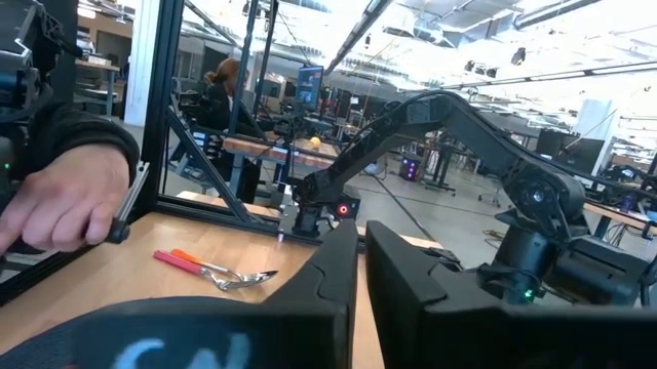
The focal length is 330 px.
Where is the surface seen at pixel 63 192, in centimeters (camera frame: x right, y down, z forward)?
(-23.2, 0.9, 29.2)

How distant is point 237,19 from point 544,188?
4.598m

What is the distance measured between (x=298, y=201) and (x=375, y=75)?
13.794 feet

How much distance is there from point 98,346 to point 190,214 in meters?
0.768

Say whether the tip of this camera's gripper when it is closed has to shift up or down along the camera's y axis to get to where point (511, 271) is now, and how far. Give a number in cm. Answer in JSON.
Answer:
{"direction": "down", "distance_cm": 9.1}

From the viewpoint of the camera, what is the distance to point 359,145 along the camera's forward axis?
642mm

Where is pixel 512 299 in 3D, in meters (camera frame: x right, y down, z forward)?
(0.223, 0.142, 0.398)

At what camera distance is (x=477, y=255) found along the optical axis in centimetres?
300.0

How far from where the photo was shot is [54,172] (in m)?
0.301

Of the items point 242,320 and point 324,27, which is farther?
point 324,27

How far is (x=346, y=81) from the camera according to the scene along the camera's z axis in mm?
4652

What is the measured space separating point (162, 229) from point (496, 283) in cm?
59.7

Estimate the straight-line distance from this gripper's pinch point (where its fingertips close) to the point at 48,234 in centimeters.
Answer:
30.4

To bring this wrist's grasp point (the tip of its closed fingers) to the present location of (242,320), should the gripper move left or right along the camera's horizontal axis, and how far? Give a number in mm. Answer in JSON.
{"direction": "left", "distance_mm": 19}

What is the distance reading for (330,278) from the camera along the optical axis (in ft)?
0.218

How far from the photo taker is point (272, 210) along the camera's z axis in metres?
0.893

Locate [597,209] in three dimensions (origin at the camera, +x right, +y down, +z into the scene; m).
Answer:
(2.423, 0.252, 2.963)

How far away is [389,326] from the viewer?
7.9 cm

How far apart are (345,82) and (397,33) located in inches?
37.17

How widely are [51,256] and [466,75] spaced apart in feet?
16.243

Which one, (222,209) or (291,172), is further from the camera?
(291,172)

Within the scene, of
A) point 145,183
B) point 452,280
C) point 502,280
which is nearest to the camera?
point 452,280

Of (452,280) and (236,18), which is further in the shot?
(236,18)

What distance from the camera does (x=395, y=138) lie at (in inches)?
22.77

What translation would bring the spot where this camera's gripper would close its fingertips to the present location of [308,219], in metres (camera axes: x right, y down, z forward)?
(-0.053, 0.069, 0.655)

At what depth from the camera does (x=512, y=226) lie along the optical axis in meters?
0.420

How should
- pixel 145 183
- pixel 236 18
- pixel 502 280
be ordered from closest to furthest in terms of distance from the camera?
pixel 502 280 → pixel 145 183 → pixel 236 18
